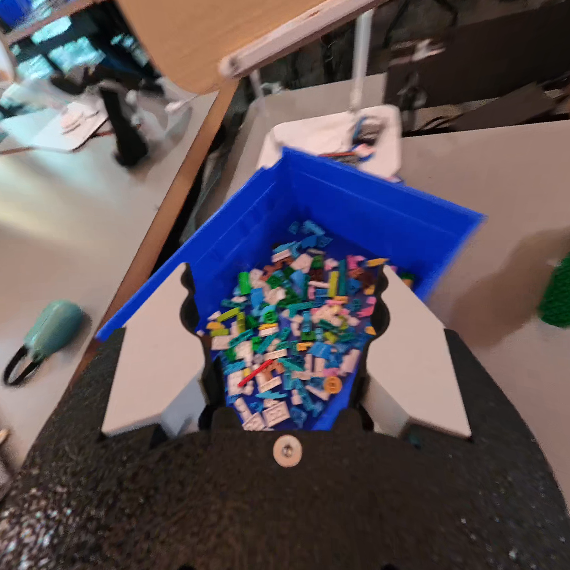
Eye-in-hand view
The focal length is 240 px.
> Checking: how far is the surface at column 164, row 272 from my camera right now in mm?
246 mm.
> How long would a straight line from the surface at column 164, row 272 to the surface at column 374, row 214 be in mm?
226 mm.
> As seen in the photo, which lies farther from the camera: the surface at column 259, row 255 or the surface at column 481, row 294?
The surface at column 259, row 255.
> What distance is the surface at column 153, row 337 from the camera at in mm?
81 mm.
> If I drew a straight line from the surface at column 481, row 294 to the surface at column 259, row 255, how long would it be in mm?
259 mm.
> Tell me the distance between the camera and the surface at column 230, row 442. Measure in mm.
51 mm.
